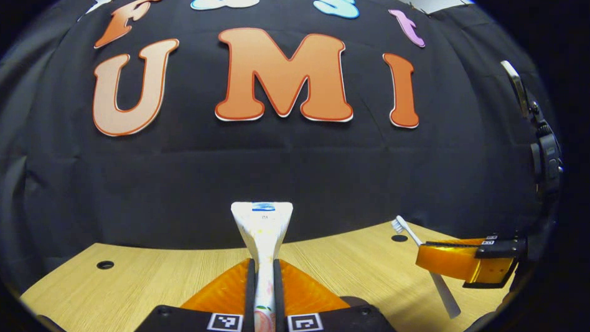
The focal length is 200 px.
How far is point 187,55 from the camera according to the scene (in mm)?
404

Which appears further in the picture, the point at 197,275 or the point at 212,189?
the point at 212,189

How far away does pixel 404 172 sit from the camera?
65.8 centimetres

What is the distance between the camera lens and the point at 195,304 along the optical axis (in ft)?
0.21

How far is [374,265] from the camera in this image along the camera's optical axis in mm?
425

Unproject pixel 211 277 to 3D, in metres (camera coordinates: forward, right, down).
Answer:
(0.370, -0.184, 0.300)

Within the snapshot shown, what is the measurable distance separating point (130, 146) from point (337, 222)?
0.67 m

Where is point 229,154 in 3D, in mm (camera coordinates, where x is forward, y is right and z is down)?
(481, -164, -33)

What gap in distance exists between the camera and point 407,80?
0.60m

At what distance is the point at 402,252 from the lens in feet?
1.55

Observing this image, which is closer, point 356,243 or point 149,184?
point 149,184

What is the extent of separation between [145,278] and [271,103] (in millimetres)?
602

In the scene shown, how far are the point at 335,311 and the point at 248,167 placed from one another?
462mm

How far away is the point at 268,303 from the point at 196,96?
50.9cm

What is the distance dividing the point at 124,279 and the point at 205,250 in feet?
0.91

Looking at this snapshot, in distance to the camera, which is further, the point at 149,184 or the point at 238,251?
the point at 238,251

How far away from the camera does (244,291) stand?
0.09 m

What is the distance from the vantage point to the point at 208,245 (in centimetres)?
50.5

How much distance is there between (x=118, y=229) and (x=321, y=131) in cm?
71.9

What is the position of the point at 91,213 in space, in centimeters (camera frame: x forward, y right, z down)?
(37.3, -65.3, 17.5)

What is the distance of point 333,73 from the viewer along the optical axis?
519 mm
